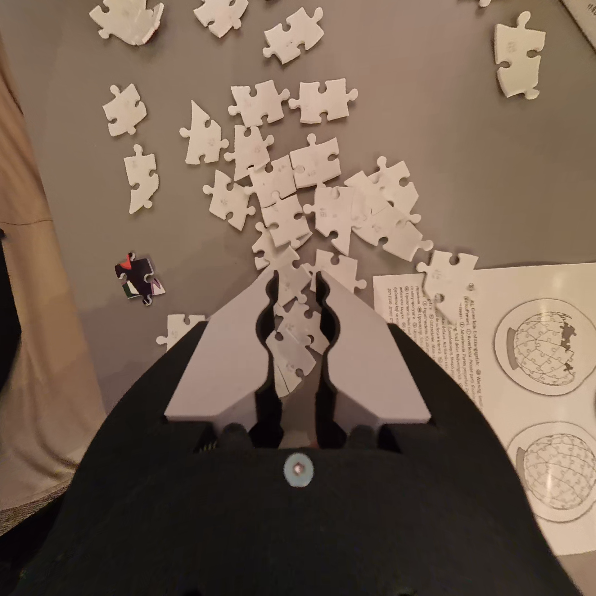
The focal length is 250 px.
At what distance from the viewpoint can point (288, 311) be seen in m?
0.161

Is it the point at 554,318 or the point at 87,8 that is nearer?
the point at 554,318

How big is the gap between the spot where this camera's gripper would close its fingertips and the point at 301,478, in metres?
0.113

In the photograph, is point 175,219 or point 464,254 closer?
point 464,254

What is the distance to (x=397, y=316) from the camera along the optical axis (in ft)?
0.488

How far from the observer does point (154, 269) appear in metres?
0.175

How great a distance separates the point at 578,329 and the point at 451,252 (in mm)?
75

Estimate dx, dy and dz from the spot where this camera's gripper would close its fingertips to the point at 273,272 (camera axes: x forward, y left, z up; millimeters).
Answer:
(-24, 13, -2)

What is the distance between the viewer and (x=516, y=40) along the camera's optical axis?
0.451 ft

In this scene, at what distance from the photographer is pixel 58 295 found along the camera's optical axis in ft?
0.676

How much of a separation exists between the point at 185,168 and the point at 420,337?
0.619 feet

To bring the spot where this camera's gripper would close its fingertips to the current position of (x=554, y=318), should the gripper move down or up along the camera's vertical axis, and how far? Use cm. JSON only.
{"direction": "down", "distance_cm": 2.6}

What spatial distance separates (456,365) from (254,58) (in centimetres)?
23.1

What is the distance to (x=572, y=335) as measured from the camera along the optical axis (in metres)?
0.133

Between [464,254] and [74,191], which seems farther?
[74,191]

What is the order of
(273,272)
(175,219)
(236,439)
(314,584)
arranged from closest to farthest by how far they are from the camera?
(314,584), (236,439), (273,272), (175,219)

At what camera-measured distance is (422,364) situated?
0.256 ft

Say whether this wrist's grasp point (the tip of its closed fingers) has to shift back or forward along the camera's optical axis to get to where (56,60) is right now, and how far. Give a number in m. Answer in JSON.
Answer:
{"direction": "forward", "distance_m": 0.038}

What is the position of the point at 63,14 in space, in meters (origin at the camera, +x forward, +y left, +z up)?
(0.190, 0.178, 0.215)

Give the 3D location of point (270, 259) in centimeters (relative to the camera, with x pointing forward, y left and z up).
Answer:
(15.6, 1.7, 2.4)

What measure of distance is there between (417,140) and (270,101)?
0.316ft

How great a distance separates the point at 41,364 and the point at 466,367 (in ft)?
1.016

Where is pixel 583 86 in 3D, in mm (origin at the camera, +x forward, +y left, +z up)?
(134, -154, 114)

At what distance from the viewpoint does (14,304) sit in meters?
0.204

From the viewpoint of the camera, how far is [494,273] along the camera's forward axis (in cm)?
14.0

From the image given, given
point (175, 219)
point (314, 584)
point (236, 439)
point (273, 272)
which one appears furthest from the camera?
point (175, 219)

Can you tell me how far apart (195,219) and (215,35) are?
126 mm
